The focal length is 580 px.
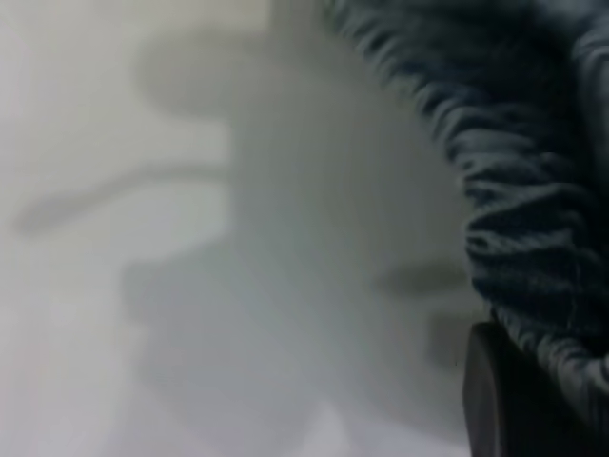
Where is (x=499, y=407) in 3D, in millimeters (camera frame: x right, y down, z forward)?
(31, 28, 96)

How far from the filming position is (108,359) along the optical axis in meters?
0.193

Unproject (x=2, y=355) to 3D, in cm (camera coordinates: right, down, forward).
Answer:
(-9.9, 3.9, 18.9)

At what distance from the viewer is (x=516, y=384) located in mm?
101

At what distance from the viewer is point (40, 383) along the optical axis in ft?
0.629

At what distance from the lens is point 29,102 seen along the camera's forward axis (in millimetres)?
181

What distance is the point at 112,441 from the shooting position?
0.197m

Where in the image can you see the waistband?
[533,219]

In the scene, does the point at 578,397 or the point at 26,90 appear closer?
the point at 578,397

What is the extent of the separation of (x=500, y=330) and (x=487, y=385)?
1.7 cm

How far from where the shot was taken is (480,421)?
0.381 ft

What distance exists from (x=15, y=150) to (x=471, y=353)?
0.482 ft

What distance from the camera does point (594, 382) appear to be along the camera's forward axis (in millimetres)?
102

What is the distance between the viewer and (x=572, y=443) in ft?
0.281

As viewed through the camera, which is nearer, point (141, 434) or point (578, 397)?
point (578, 397)

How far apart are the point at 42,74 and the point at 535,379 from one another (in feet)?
0.533
